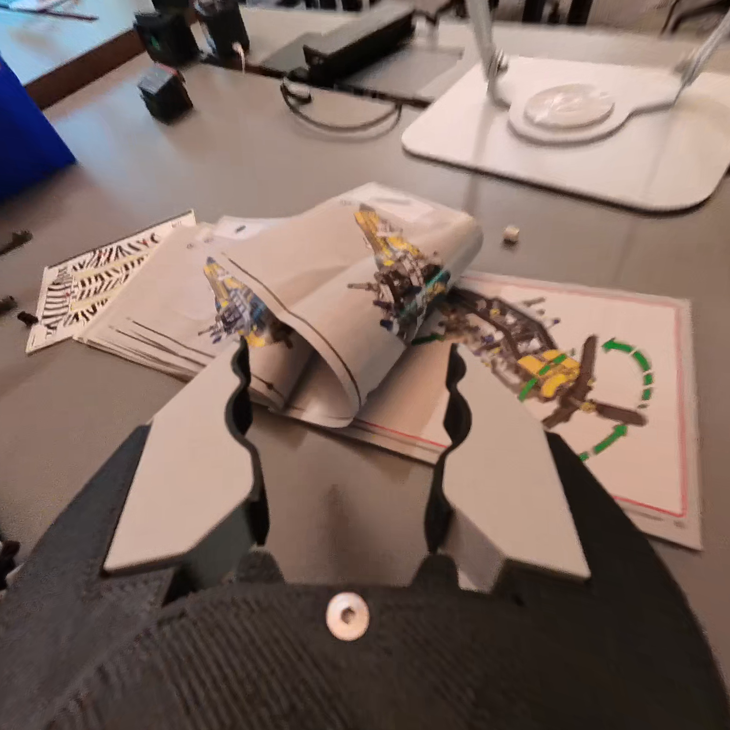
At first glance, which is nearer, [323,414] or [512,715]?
[512,715]

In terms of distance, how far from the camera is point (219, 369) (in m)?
0.109

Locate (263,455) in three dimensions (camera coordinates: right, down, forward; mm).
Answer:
(-56, 49, 189)

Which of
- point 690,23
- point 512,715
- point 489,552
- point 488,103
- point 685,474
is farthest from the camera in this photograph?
point 690,23

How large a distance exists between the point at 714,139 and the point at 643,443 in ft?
0.773

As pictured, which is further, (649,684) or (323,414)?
(323,414)

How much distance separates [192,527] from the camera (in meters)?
0.063

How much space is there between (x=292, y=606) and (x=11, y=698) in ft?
0.119

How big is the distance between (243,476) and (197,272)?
0.788 feet

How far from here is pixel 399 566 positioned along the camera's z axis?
0.153m

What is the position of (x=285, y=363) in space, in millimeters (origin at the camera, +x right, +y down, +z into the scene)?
(-43, -1, 185)

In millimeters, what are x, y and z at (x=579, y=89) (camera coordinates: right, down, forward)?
(170, -220, 296)

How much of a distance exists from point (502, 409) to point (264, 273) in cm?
15.0

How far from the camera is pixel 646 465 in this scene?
0.158 meters

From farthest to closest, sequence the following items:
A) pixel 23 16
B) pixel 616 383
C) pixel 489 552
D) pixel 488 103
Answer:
pixel 23 16 → pixel 488 103 → pixel 616 383 → pixel 489 552

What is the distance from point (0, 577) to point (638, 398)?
0.315 m

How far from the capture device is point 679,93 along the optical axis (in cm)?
27.1

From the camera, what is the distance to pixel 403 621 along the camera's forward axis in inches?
1.93

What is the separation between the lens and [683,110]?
0.274 metres

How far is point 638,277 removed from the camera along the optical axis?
0.692 feet

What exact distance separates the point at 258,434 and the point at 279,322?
2.52 inches

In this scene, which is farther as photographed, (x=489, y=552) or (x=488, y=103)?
(x=488, y=103)

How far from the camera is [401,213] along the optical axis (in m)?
0.214
